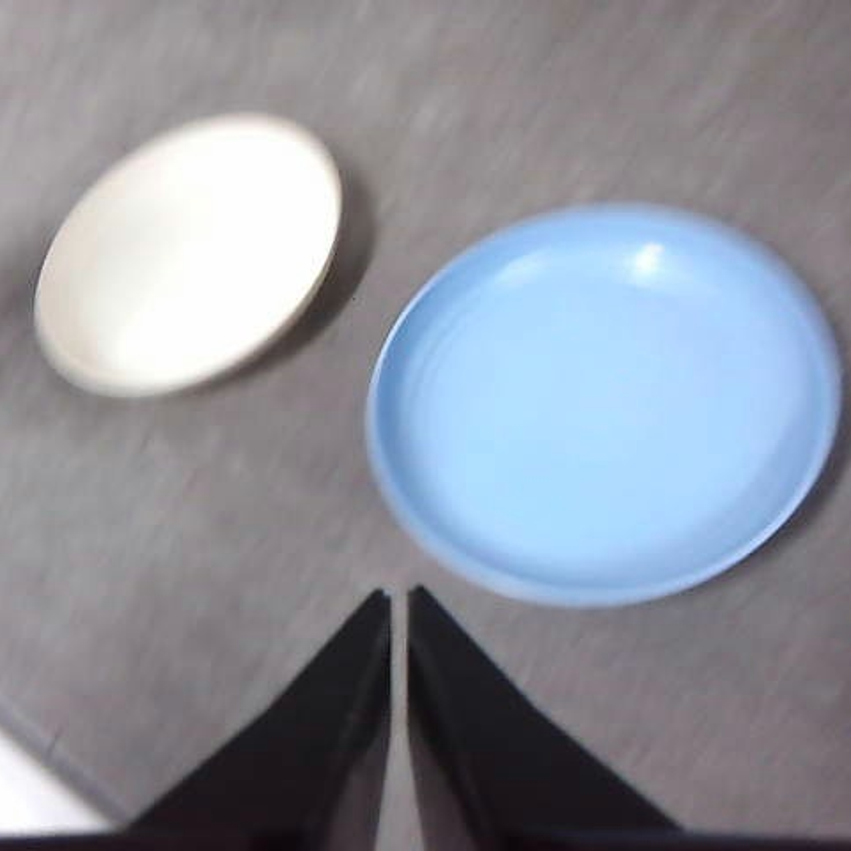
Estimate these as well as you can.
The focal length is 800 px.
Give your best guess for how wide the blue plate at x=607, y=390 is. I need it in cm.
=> 20.0
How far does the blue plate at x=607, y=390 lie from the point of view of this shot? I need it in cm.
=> 37.3
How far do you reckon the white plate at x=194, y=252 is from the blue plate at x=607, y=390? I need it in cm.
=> 27.4
